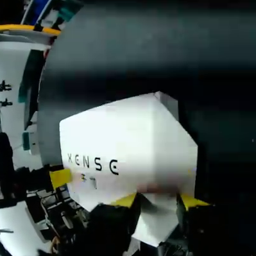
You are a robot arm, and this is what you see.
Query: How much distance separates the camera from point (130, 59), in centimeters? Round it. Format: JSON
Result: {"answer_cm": 17}
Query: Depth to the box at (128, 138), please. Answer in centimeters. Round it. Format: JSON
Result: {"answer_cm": 12}
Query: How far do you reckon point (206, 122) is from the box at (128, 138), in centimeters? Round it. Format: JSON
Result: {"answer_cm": 7}
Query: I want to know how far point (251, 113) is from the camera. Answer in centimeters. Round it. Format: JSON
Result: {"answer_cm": 8}
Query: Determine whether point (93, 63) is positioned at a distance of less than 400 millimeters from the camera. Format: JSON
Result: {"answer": true}
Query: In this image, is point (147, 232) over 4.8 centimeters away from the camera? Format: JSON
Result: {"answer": true}
